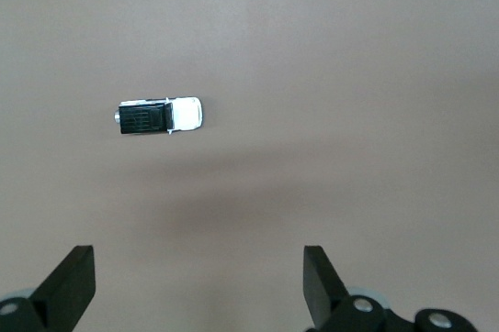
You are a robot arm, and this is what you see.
- How far do you have to raise or lower the gripper, in its own frame, to point straight at the jeep @ (161, 115)?
- Roughly 3.4 cm up.
- What is the forward (approach-axis) distance from the jaw tips to the jeep @ (161, 115)?
- Still 38.0 cm.
